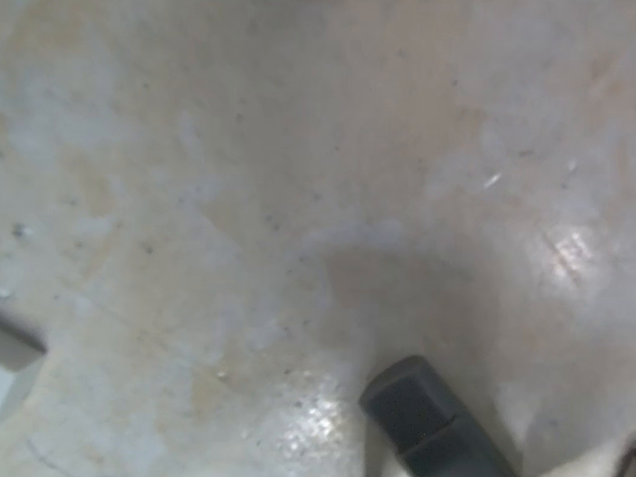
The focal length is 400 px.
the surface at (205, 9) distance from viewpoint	7.7 centimeters
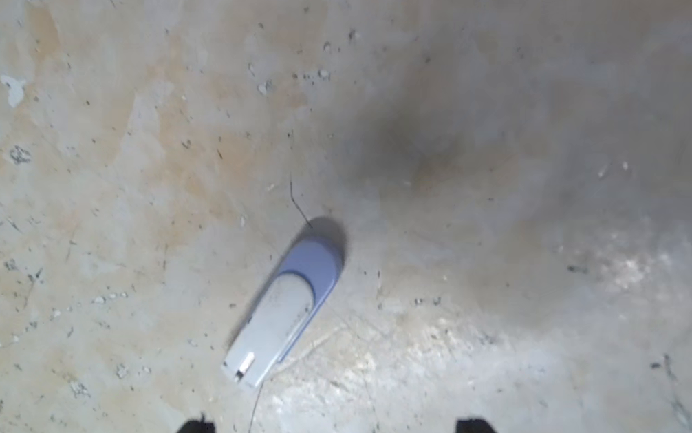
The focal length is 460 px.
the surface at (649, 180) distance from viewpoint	13.3 centimeters
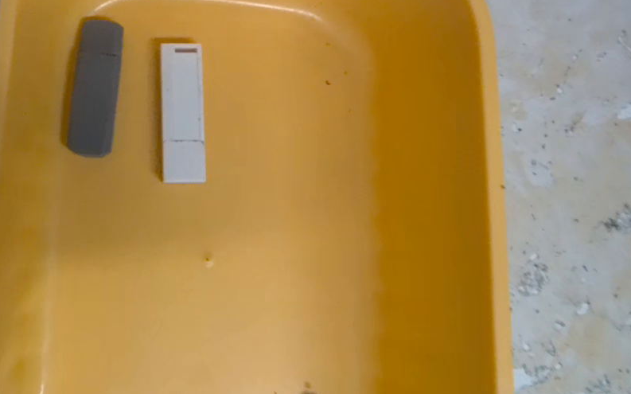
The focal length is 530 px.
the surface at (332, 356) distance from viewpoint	24.1 centimeters
